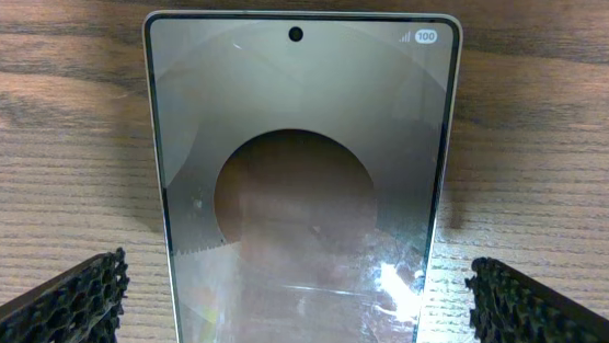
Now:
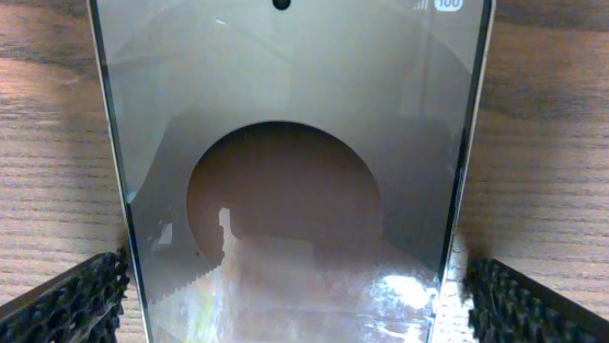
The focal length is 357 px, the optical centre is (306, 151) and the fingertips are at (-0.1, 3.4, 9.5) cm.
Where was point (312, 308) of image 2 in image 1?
[318, 288]
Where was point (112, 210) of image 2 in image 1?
[148, 205]
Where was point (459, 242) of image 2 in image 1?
[443, 234]
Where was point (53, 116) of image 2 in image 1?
[104, 125]
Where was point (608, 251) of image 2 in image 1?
[571, 242]
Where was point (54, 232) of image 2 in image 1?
[98, 224]
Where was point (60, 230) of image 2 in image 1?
[103, 222]
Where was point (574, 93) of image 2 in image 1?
[533, 107]
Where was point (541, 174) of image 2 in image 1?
[510, 175]
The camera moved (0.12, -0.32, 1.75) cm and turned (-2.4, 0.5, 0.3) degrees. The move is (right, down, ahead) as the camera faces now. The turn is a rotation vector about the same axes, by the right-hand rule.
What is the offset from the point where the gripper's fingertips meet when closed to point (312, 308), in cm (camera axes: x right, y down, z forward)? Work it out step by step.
Same point in image 1: (318, 288)
Lens distortion: small
With the camera's turn undone = (318, 288) rotated by (2.4, -0.5, -0.3) degrees = (315, 271)
Shift in y = 271 − 308 = -37 px
Pixels from centre = 271 − 151 = 120 px
Depth = (focal length × move down − pixels from centre × move ahead) / shift = (357 × (-0.32) − 120 × 1.75) / (-37) = (-114.24 − 210) / (-37) = -324.24 / (-37) = 8.8 cm
Right of the camera = (x − centre x) × depth / focal length = (312 − 306) × 8.8 / 357 = 0.1 cm
Down from the camera = (y − centre y) × depth / focal length = (308 − 151) × 8.8 / 357 = 3.9 cm
From the fingertips = (right, down, depth) − fingertips = (0.1, 3.9, 8.8) − (-0.1, 3.4, 9.5) = (0.2, 0.5, -0.7) cm
Between the fingers? yes
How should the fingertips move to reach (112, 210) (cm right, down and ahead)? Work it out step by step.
Same point in image 1: (148, 205)
Lens distortion: small
With the camera's turn undone = (148, 205) rotated by (2.4, -0.5, -0.3) degrees = (145, 191)
Shift in x = 145 − 112 = 33 px
Pixels from centre = 145 − 306 = -161 px
Depth = (focal length × move right − pixels from centre × move ahead) / shift = (357 × 0.12 − (-161) × 1.75) / 33 = (42.84 − (-281.75)) / 33 = 324.59 / 33 = 9.8 cm
Right of the camera = (x − centre x) × depth / focal length = (112 − 306) × 9.8 / 357 = -5.3 cm
Down from the camera = (y − centre y) × depth / focal length = (210 − 151) × 9.8 / 357 = 1.6 cm
From the fingertips = (right, down, depth) − fingertips = (-5.3, 1.6, 9.8) − (-0.1, 3.4, 9.5) = (-5.2, -1.8, 0.3) cm
Between the fingers? no
